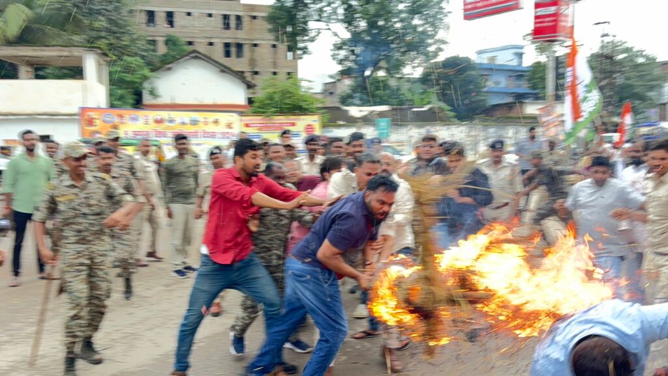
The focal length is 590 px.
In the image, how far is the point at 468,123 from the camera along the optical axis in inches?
520

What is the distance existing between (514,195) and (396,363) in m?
2.63

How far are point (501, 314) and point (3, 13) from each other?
79.3 feet

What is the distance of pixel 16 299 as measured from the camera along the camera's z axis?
673 centimetres

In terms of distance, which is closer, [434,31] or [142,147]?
[142,147]

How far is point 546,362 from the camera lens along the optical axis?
2094 millimetres

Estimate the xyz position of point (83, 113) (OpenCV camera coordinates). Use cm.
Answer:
(-729, -217, 1719)

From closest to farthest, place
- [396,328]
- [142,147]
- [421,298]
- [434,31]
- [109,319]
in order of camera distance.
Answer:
1. [421,298]
2. [396,328]
3. [109,319]
4. [142,147]
5. [434,31]

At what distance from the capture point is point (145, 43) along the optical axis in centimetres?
2905

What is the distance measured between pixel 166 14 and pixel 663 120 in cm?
3008

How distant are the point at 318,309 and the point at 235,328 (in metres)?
1.36

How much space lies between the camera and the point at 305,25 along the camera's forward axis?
16.2 metres

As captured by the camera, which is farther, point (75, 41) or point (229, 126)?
point (75, 41)

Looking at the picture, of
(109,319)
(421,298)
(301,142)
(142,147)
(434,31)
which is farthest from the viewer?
(301,142)

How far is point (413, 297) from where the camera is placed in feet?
11.0

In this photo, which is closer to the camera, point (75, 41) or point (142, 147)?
point (142, 147)

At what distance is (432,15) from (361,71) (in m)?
5.36

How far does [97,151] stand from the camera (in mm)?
6168

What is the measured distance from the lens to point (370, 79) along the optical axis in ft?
60.2

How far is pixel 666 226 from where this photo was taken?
15.1 feet

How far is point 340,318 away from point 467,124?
364 inches

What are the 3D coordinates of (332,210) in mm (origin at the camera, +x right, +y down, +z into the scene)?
(-11, 149, 3920)

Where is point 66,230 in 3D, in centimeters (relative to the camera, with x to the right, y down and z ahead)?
(-209, 33, 462)
